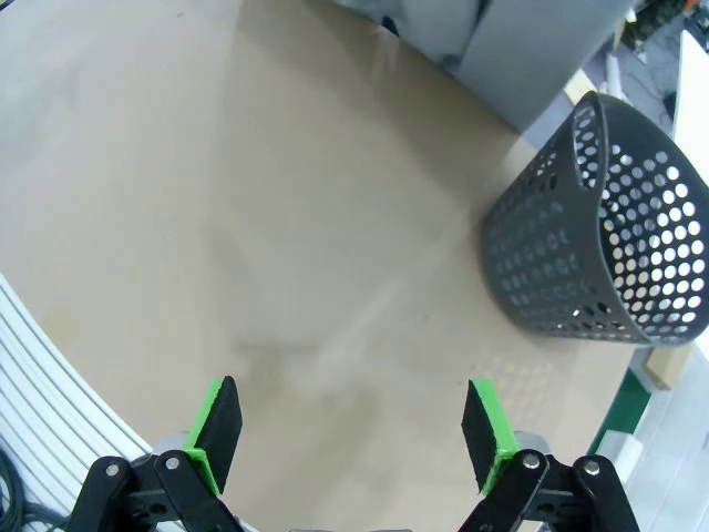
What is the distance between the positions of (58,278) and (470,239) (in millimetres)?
477

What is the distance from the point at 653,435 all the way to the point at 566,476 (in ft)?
5.842

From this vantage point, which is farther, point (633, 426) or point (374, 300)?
point (633, 426)

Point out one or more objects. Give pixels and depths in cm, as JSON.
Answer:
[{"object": "dark perforated basket", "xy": [598, 233], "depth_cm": 24.9}]

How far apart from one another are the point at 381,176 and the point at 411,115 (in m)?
0.102

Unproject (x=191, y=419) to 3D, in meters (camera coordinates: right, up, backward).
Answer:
(-0.164, -0.143, -0.362)

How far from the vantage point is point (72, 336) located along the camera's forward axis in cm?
34.8

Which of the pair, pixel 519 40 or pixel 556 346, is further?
pixel 556 346

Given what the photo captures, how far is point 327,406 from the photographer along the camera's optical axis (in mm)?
395

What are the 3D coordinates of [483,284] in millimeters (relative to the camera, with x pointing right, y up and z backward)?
(152, -9, -457)

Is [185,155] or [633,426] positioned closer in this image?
[185,155]

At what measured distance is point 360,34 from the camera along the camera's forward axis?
0.496 m

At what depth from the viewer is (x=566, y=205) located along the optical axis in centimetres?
28.1

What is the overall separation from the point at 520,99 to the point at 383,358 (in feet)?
1.217

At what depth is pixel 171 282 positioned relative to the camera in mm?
384

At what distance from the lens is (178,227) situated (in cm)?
39.6

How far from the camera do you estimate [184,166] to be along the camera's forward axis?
409 millimetres

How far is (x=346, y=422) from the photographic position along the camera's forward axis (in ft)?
1.297
